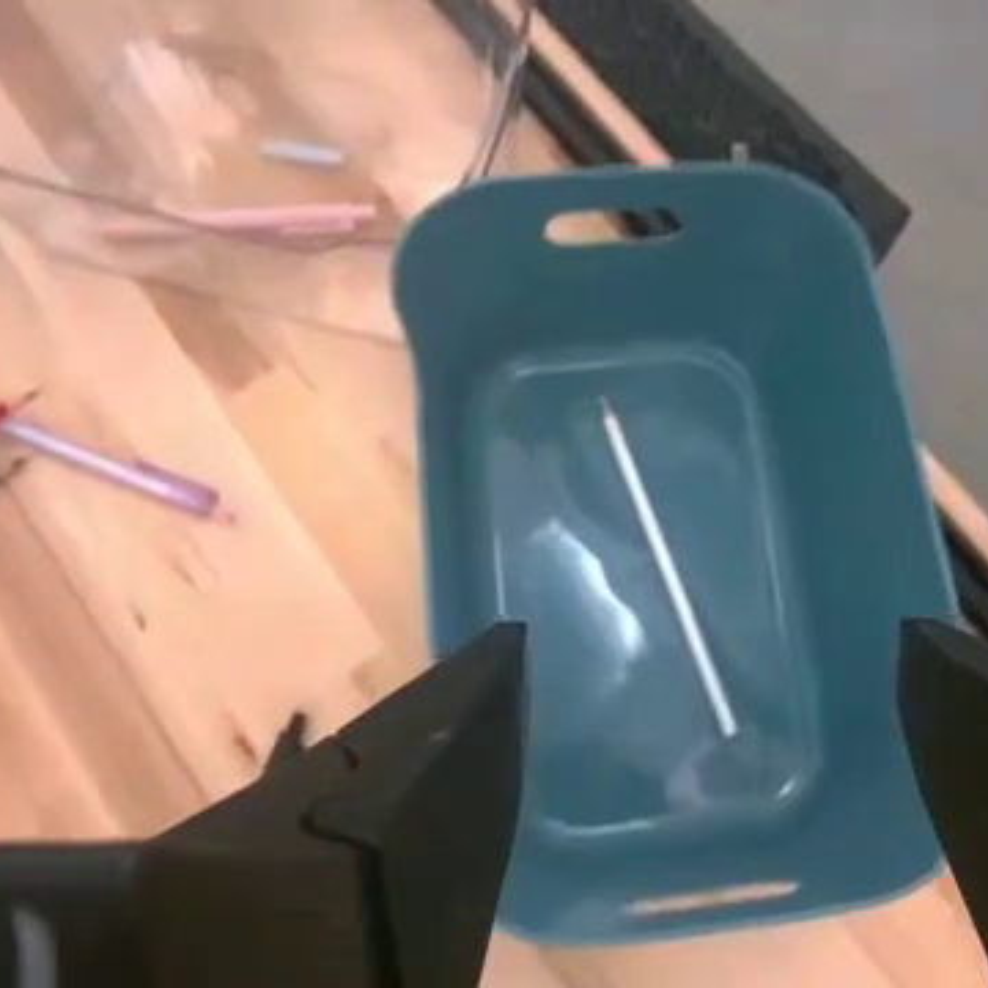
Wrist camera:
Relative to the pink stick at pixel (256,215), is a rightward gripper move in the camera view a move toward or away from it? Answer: Away from
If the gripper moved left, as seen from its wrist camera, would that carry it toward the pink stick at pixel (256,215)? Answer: Yes
